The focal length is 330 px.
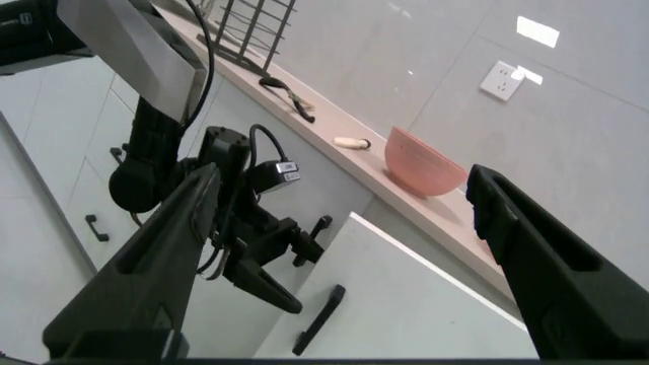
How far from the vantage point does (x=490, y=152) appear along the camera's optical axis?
93.0cm

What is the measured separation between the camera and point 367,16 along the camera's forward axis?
3.710 ft

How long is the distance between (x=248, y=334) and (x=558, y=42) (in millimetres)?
1004

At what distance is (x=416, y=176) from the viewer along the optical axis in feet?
1.616

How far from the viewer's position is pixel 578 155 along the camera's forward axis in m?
0.822

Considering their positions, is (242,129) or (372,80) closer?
(242,129)

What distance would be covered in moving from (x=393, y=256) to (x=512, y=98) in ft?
2.566

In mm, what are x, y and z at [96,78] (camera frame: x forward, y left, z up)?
(890, 605, 283)

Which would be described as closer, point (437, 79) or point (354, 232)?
point (354, 232)

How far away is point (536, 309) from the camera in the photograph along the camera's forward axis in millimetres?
85

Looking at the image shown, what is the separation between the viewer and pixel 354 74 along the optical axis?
1165mm

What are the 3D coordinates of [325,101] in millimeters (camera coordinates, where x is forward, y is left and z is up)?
(1079, -10, 264)

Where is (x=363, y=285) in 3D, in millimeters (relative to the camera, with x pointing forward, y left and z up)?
(350, -44, -108)

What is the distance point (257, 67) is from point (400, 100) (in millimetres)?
512

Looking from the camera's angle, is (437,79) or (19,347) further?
(437,79)

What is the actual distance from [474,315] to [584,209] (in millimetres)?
710

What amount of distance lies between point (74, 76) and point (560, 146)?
1.345m

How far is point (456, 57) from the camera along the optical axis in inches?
38.48

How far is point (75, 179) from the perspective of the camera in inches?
38.37

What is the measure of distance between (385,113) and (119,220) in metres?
0.842

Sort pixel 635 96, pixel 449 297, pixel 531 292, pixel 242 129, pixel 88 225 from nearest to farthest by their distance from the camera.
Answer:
pixel 531 292, pixel 449 297, pixel 242 129, pixel 635 96, pixel 88 225

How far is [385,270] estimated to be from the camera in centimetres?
34.0

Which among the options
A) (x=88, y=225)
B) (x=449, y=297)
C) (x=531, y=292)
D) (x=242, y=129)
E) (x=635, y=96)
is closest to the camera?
(x=531, y=292)
